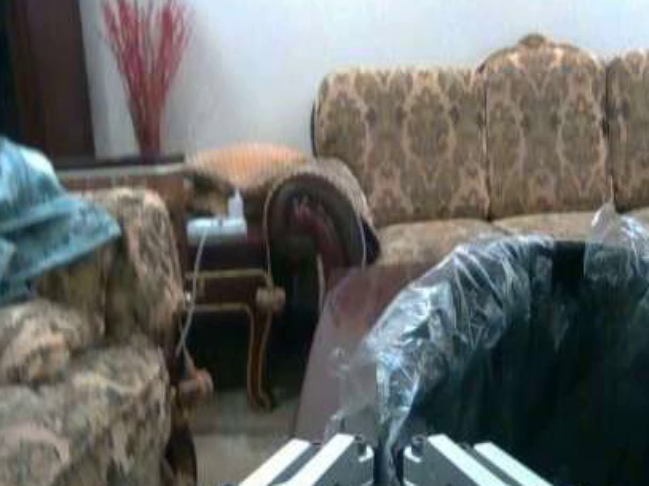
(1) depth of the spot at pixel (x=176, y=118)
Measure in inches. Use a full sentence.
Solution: The camera sees the spot at pixel (x=176, y=118) at a depth of 100.1 inches.
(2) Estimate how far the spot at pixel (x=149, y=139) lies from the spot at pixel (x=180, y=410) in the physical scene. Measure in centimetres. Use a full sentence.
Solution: Going straight from the spot at pixel (x=180, y=410) to the spot at pixel (x=149, y=139) covers 138.1 centimetres.
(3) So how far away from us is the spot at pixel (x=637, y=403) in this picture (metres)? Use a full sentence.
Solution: In camera coordinates, the spot at pixel (x=637, y=403) has a depth of 0.227 metres.
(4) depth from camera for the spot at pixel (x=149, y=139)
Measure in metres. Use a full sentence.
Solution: Relative to the camera, the spot at pixel (x=149, y=139) sits at a depth of 2.390 metres.
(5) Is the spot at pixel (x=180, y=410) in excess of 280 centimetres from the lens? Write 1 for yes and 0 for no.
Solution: 0
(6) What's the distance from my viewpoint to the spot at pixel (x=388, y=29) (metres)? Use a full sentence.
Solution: The z-distance from the camera to the spot at pixel (x=388, y=29) is 2.432 metres.
